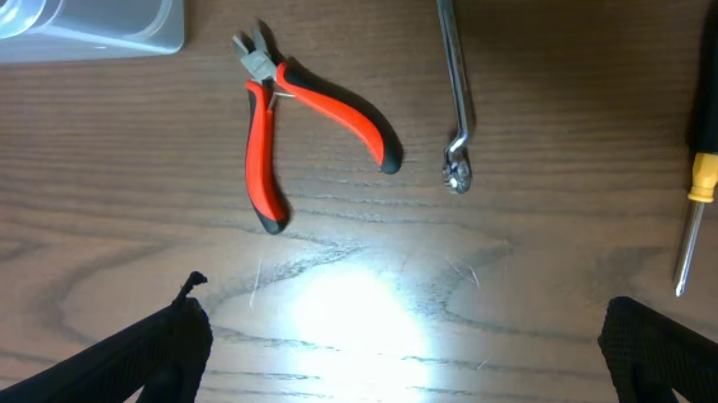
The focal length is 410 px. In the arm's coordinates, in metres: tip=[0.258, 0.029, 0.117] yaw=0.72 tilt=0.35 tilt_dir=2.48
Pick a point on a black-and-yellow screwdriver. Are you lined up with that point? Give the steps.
Black-and-yellow screwdriver: at (717, 119)
Where the gripper would land: (419, 225)
Offset right in the image ≈ 0.142 m
Offset up in the image ≈ 0.056 m
Image right, in the arm's axes = (cos(yaw), sin(yaw)) = (cos(0.72), sin(0.72)) = (0.752, 0.659)
Image up, in the arm's axes = (-sin(yaw), cos(yaw)) = (-0.659, 0.752)
Move = offset right × image right + offset up × image up = 0.142 × (0.752, 0.659) + 0.056 × (-0.659, 0.752) = (0.070, 0.136) m
Goal = tip + move = (0.258, 0.029) + (0.070, 0.136) = (0.328, 0.165) m
Length of the move = √(0.070² + 0.136²) = 0.153 m
Lined up (within 0.02 m)? 0.153 ≥ 0.02, so no
